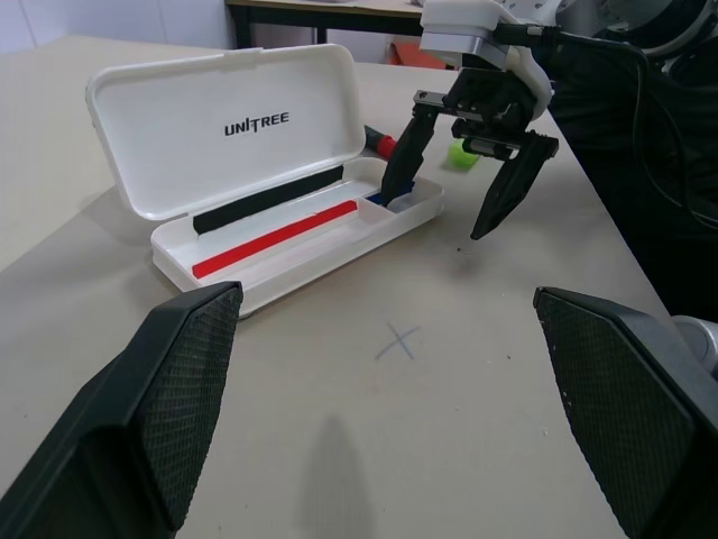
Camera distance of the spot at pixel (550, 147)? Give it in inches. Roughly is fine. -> Around 11 in.
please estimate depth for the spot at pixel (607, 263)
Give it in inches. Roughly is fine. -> Approximately 11 in.
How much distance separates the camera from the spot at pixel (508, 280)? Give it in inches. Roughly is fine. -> The camera is 10 in from the spot at pixel (508, 280).
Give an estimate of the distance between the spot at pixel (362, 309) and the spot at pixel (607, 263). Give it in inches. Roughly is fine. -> 7 in
